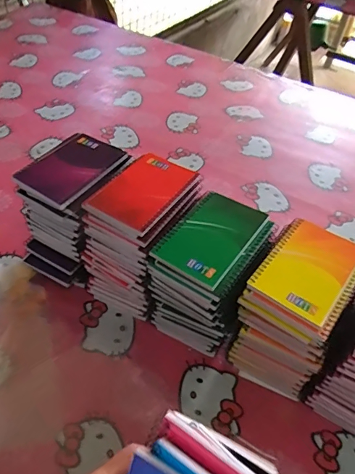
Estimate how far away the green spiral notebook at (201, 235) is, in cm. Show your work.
Opposite edges: (235, 200), (179, 273)
True span ≈ 10.4 cm
Span in pixels = sqrt((235 - 179)^2 + (273 - 200)^2) = 92 px
Focal length ≈ 420 px
Depth = focal length * true span / span in pixels = 420 * 10.4 / 92 = 47.5 cm
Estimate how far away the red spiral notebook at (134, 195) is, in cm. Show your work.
Opposite edges: (83, 208), (198, 174)
True span ≈ 14.7 cm
Span in pixels = sqrt((198 - 83)^2 + (208 - 174)^2) = 120 px
Depth = focal length * true span / span in pixels = 420 * 14.7 / 120 = 51.5 cm
